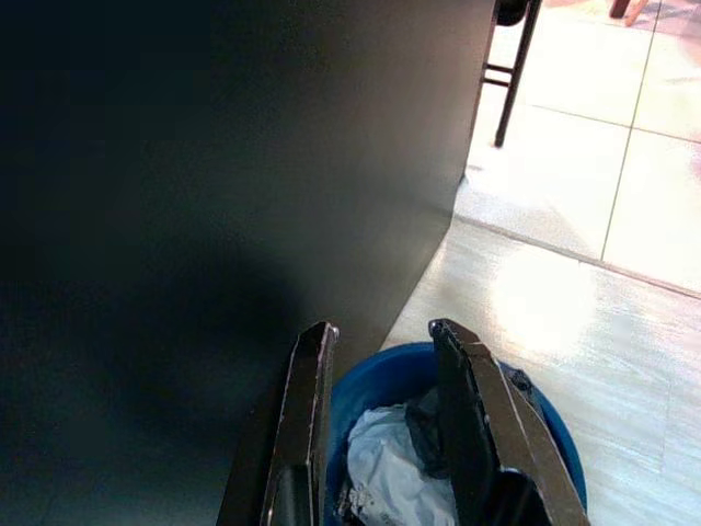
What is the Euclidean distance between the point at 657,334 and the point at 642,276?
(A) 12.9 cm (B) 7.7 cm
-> A
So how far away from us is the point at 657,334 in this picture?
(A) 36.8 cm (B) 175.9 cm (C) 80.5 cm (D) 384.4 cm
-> C
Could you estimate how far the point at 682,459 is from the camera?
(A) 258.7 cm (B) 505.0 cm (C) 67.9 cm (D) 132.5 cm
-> C
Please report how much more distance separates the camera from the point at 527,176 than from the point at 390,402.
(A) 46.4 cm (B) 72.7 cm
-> A
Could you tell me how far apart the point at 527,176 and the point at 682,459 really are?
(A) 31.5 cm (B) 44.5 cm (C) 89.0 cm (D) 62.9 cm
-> D
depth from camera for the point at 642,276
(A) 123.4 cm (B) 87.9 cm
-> B
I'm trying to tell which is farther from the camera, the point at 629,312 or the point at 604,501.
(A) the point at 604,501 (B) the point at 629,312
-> B
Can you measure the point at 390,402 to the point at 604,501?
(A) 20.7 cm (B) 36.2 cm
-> B
